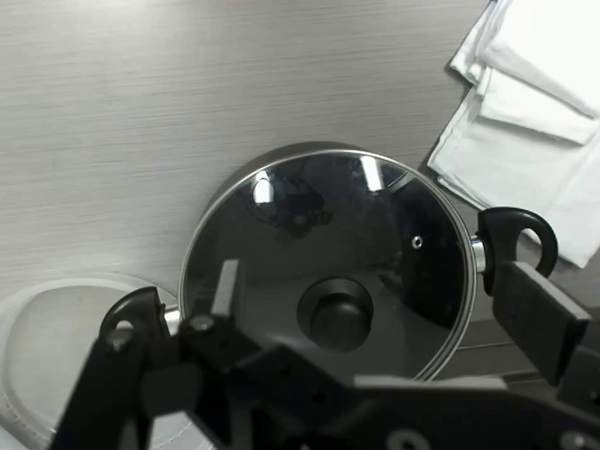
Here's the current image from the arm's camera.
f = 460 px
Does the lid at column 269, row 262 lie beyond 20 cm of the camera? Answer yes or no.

yes

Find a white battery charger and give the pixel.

white battery charger not visible

